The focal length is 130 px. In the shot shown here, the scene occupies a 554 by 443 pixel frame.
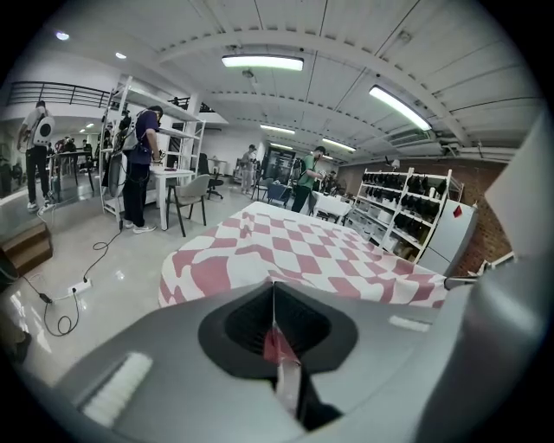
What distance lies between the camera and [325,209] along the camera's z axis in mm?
2292

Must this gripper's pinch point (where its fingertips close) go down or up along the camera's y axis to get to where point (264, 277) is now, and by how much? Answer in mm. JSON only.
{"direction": "down", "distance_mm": 79}

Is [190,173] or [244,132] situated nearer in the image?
[190,173]

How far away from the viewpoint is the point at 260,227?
1.660 feet

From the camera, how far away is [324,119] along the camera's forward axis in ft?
10.56

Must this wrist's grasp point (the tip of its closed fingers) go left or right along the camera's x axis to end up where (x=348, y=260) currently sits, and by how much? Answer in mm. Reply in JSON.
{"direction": "right", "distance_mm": 264}

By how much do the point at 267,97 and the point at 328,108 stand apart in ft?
5.22

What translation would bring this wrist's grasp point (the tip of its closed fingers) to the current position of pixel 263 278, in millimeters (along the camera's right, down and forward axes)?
(-28, 80, 161)

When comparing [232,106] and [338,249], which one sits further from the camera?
[232,106]

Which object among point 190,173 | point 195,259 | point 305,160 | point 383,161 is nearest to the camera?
point 195,259

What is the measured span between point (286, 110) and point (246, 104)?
4.043 feet

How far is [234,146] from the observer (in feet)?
17.04

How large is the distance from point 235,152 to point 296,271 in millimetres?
6034

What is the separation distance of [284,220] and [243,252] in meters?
0.35

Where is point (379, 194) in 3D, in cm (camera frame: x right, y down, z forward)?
(292.3, -64.9, 295.8)

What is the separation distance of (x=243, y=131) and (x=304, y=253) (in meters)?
6.12

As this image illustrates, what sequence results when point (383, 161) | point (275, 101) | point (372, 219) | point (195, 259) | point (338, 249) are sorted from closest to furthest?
point (195, 259) → point (338, 249) → point (275, 101) → point (372, 219) → point (383, 161)

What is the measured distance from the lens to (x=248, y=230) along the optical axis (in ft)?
1.51

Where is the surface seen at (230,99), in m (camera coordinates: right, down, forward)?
(-1.190, -3.341, 2.831)

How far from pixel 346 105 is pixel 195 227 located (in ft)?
12.90

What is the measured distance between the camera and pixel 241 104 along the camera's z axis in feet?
10.53

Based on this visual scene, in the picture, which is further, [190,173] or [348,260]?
[190,173]

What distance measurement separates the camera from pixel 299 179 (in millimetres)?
2281

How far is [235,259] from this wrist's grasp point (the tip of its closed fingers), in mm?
226

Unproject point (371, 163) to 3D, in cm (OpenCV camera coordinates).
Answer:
(404.3, -221.0, 435.4)

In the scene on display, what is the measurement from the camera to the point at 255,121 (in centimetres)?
456.6

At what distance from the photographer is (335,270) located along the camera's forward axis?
350 mm
